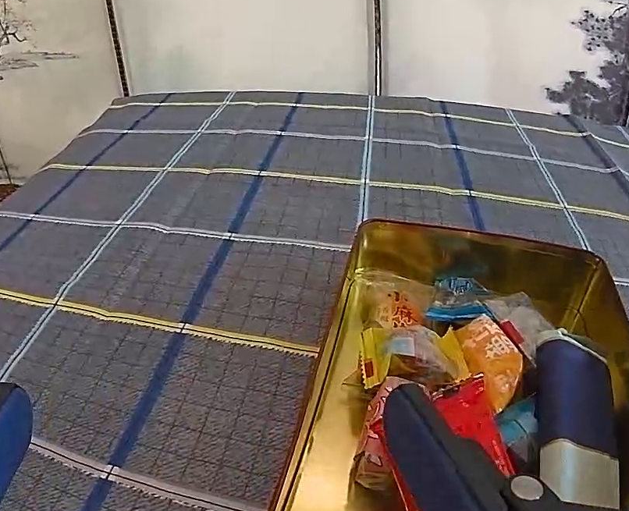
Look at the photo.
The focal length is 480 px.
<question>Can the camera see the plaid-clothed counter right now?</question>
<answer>yes</answer>
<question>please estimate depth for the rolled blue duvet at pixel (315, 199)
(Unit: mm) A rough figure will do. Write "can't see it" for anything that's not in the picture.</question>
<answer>can't see it</answer>
